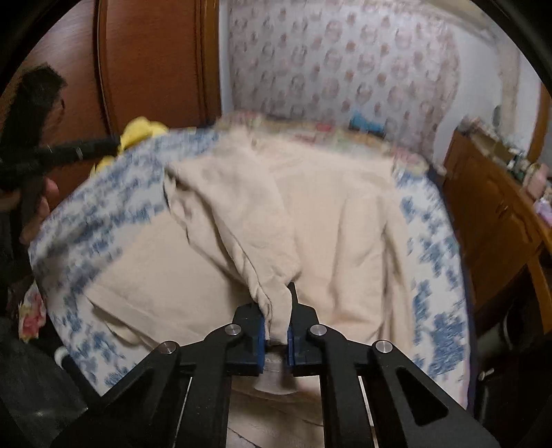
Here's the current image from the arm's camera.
Identify the one closer to the camera: the surface at 447,251 or the surface at 445,172.
the surface at 447,251

Depth estimate for the surface at 430,296, please.
Depth: 197 mm.

So is the surface at 413,160 further from the camera than 700 mm, would you say?
Yes

